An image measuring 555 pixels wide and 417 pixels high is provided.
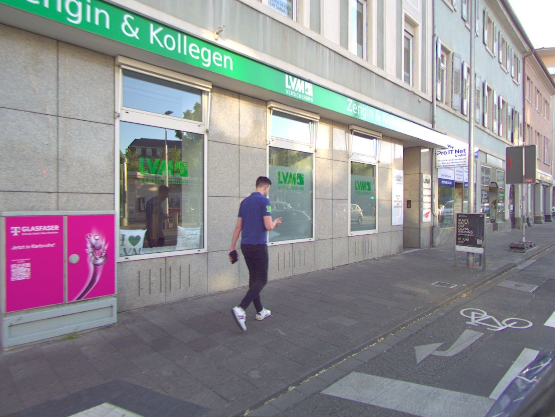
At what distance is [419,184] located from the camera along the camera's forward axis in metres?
11.7

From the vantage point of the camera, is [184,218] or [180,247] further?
[184,218]

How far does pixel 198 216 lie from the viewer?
564 centimetres

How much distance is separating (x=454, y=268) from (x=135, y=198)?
48.3 ft

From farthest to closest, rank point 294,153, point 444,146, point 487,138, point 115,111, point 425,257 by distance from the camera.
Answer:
1. point 487,138
2. point 444,146
3. point 425,257
4. point 294,153
5. point 115,111

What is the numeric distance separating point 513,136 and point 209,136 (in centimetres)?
2081

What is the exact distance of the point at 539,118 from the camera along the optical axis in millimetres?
26591

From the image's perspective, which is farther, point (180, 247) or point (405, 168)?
point (405, 168)

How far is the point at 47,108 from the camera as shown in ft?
12.4

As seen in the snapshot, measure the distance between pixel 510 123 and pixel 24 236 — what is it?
23291 millimetres

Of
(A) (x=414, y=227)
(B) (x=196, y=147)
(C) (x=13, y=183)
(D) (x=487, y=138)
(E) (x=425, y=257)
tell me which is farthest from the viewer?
(D) (x=487, y=138)

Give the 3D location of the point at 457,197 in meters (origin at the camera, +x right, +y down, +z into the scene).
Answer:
(7.04, -0.42, 14.15)

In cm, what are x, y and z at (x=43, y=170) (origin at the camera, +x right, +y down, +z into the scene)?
(-272, -42, 379)

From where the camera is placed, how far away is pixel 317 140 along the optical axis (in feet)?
24.2

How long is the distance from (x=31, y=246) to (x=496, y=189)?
21179mm

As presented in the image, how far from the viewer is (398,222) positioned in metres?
10.3

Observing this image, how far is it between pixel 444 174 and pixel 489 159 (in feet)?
19.3

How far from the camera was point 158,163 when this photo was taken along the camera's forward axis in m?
4.86

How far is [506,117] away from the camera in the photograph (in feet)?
65.9

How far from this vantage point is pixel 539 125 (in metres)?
26.6

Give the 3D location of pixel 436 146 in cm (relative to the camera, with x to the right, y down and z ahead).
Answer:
(537, -202, 1214)

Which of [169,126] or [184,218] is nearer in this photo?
[169,126]

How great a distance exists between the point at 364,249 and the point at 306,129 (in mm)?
3335
